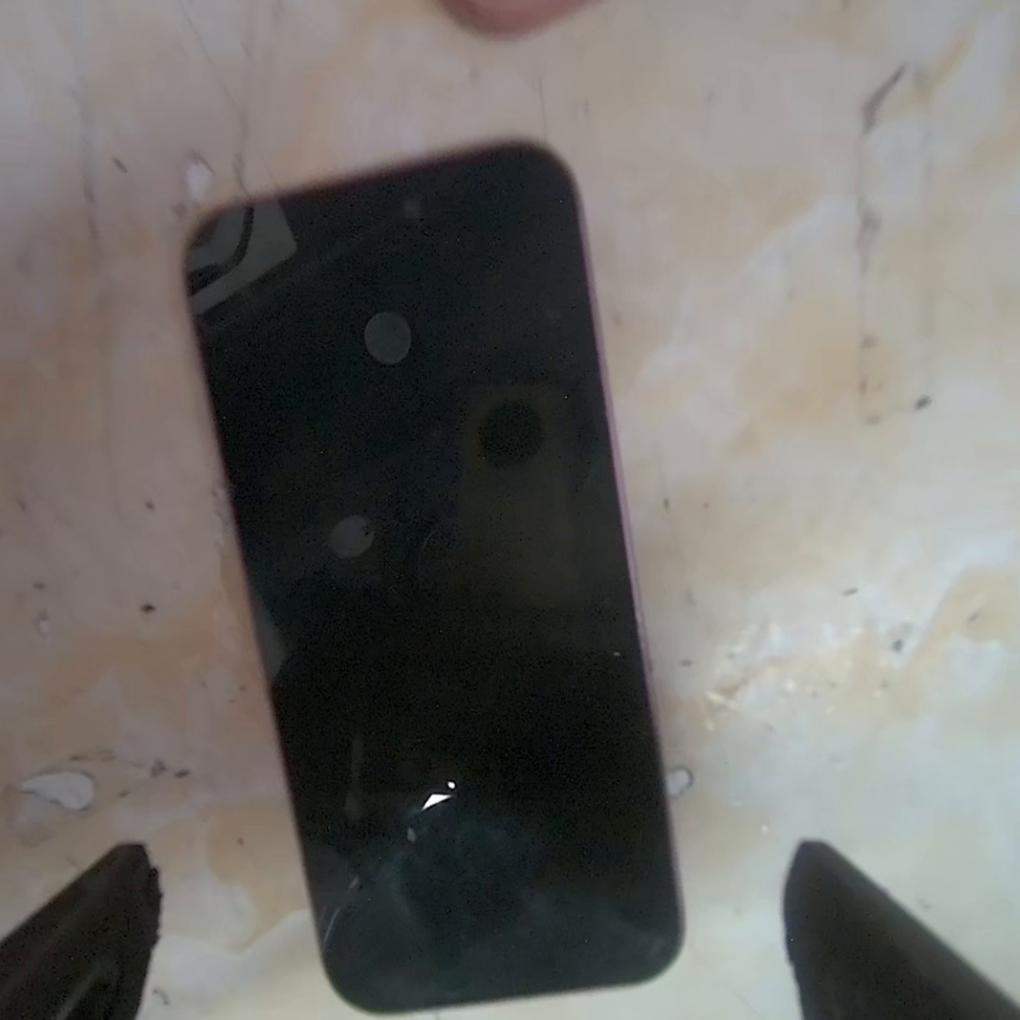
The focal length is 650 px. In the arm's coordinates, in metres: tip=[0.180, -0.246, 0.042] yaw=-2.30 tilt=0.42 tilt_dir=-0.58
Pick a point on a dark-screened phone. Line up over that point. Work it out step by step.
Dark-screened phone: pixel (432, 587)
Spot straight below the gripper: (473, 780)
Offset right in the picture ~ -0.008 m
Offset up in the picture ~ 0.037 m
Picture right, in the arm's axes = (cos(yaw), sin(yaw)) = (cos(-2.30), sin(-2.30)) = (-0.666, -0.746)
Picture up, in the arm's axes = (-sin(yaw), cos(yaw)) = (0.746, -0.666)
Move = offset right * picture right + offset up * picture up = -0.008 * (-0.666, -0.746) + 0.037 * (0.746, -0.666) = (0.033, -0.019) m
Goal = tip + move = (0.180, -0.246) + (0.033, -0.019) = (0.213, -0.265) m
Distance to move = sqrt(0.033**2 + (-0.019)**2) = 0.038 m
Lined up before the move (within 0.02 m)? 0.038 >= 0.02, so no
